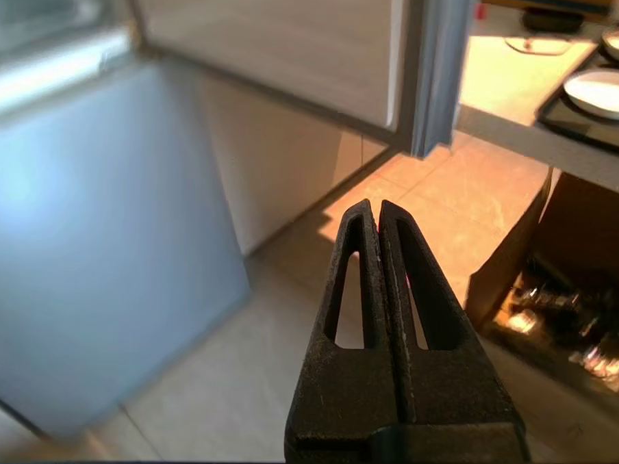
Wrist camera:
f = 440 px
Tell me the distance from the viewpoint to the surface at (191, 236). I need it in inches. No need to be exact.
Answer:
44 inches.
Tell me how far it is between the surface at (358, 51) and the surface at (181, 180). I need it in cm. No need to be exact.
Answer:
61 centimetres.
